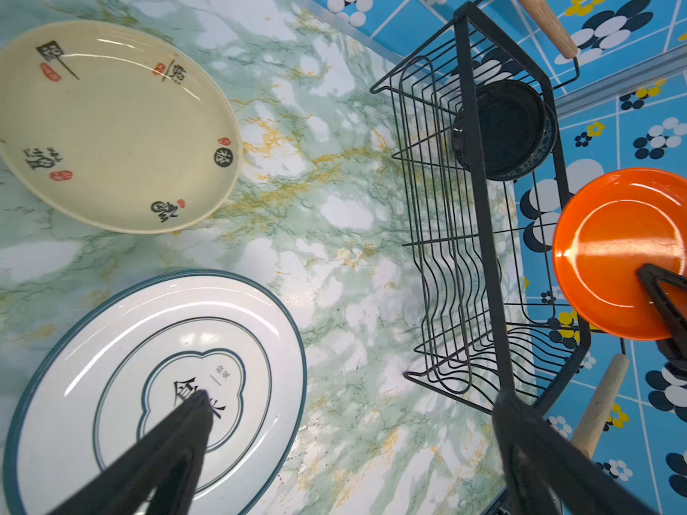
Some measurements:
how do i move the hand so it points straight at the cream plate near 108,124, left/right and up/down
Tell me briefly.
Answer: Just 0.188 m to the left and 0.063 m up.
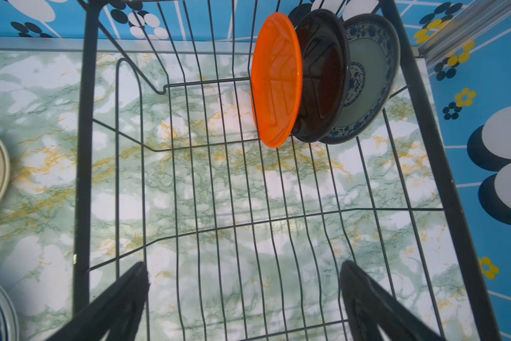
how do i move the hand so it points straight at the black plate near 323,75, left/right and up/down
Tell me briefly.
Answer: Just 0.102 m to the right and 0.066 m up.
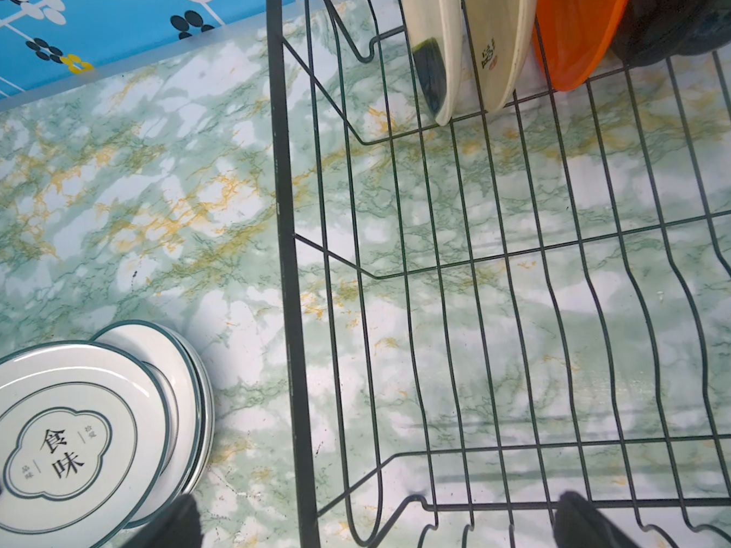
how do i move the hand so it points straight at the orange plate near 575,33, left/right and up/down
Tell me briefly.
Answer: Just 0.137 m to the right and 0.133 m up.
